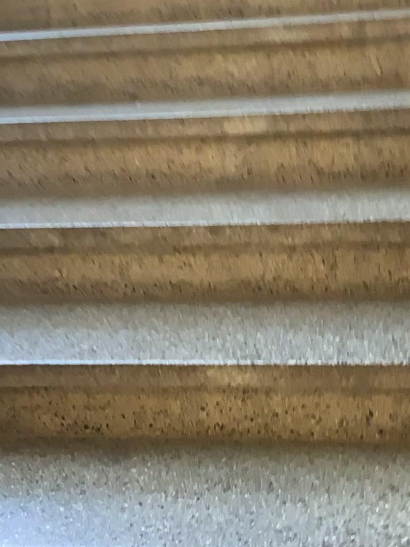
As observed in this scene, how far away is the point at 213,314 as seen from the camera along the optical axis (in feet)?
5.41

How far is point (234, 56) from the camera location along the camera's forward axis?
7.45ft

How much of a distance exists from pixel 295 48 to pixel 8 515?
140 centimetres

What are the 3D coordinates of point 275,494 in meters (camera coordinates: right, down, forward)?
(0.11, 0.35, 1.35)

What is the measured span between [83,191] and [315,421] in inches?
32.1

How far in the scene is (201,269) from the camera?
1.76 meters

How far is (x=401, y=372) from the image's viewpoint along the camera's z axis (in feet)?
4.72

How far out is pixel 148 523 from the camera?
51.7 inches

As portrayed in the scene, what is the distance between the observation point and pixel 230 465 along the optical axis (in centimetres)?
144

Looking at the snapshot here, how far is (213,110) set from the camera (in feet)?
6.95

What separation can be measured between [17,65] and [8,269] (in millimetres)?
724

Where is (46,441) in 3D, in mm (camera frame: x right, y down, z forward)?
(-291, 308, 1598)

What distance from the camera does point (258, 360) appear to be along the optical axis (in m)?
1.49

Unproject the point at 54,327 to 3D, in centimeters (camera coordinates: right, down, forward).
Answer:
(-28, 10, 166)

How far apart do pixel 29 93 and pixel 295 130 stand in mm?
765

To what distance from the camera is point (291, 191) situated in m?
1.88
